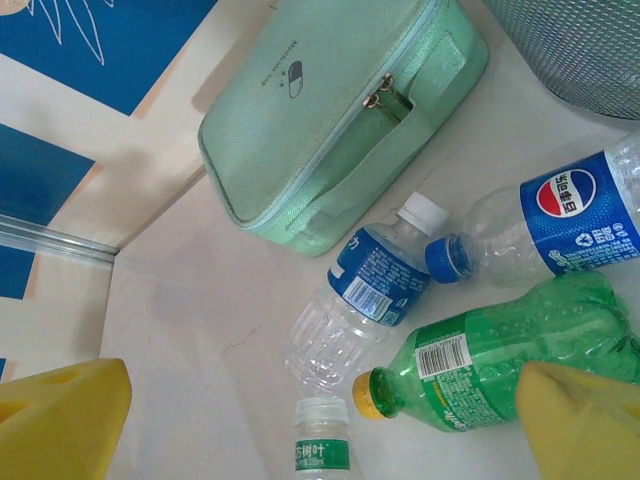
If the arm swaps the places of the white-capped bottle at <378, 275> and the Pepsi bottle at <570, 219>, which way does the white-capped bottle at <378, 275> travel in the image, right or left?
Right.
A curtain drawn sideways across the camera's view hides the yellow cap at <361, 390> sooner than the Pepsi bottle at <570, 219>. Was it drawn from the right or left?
Left.
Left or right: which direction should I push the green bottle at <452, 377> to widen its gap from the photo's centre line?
Right.
